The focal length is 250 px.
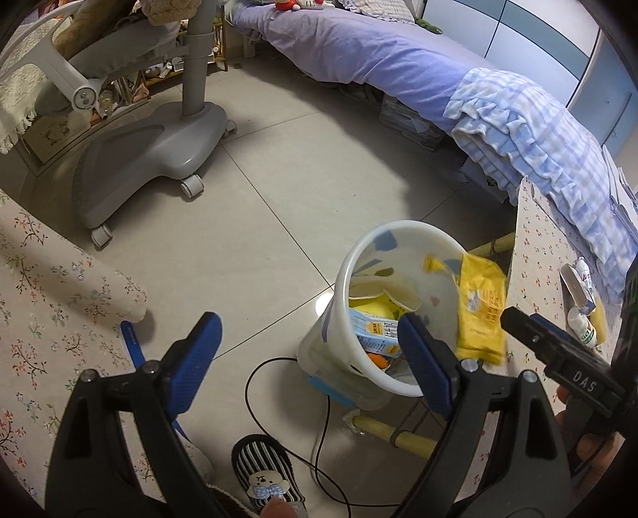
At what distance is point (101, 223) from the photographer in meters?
0.497

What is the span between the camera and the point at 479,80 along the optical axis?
369mm

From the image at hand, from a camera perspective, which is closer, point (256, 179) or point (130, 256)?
point (130, 256)

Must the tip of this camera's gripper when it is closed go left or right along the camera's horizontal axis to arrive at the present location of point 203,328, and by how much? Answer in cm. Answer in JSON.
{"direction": "left", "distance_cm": 4.4}

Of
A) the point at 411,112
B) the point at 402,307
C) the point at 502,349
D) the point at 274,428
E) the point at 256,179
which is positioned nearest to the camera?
the point at 502,349

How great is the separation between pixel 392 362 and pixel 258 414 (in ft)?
0.952

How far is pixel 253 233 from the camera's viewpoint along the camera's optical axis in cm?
58.6

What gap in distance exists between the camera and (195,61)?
478mm

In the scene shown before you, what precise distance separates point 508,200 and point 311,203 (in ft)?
2.847

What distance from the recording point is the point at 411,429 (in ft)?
1.323

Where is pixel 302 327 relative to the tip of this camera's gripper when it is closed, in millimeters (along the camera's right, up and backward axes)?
(-13, -125, -364)

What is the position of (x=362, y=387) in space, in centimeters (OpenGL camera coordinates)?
(8.3, -21.3, -33.3)

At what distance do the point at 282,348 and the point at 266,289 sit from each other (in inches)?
5.30

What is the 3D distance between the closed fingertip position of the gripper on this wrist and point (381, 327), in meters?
0.205

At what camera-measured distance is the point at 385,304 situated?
14.02 inches

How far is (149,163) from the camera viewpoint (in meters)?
0.544

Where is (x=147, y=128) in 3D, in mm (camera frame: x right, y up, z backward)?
(-542, 410, -616)

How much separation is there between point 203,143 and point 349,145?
0.477 metres

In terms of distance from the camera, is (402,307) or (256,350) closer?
(402,307)

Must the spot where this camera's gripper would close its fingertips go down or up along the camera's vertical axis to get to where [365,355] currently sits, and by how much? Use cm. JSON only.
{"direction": "down", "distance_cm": 5.2}

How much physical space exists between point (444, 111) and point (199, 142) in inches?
25.77

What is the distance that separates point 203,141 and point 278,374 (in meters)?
0.630

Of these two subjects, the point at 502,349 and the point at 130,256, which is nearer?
the point at 502,349

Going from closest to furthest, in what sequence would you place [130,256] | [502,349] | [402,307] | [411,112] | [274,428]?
[502,349] → [402,307] → [274,428] → [130,256] → [411,112]

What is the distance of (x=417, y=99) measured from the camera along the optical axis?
1.779 ft

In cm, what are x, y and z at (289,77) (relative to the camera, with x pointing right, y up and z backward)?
(-10.3, 90.0, -103.7)

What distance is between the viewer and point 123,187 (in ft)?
1.685
